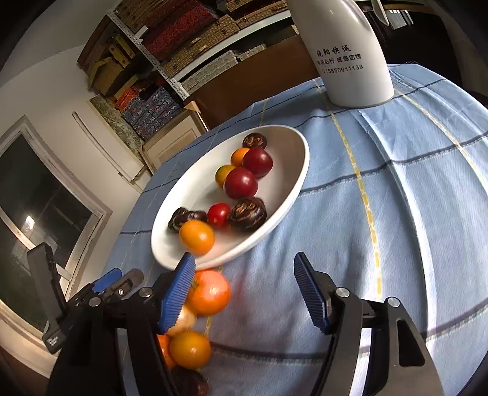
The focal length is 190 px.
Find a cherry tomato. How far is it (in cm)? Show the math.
Location: (217, 213)
Opposite edges: (215, 226), (221, 202)
Size in pixels = √((221 − 215)² + (226 − 202)²) = 25 px
Actual size ≈ 2.8 cm
Depth = focal length × actual size / size in pixels = 190 × 2.8 / 25 = 21.3 cm
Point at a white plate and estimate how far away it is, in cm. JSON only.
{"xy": [195, 191], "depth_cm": 32.9}
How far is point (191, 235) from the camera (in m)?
0.194
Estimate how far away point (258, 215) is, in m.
0.182
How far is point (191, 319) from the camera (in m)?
0.150
